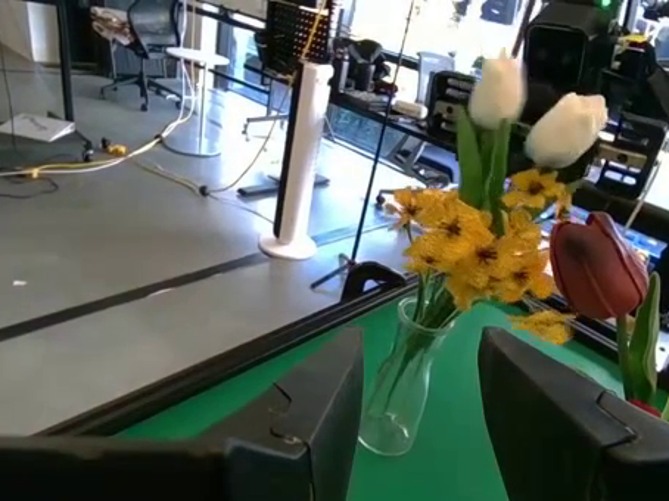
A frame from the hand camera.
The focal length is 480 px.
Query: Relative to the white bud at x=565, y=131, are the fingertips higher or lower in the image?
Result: Lower.
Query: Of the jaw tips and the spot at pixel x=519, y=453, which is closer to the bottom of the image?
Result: The spot at pixel x=519, y=453.
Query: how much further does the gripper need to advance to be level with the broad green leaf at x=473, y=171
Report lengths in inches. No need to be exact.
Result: 7 inches.
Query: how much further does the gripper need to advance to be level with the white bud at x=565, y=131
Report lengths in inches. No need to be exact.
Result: 8 inches.
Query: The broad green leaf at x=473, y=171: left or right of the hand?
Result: Right.
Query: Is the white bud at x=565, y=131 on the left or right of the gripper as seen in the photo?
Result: Right.
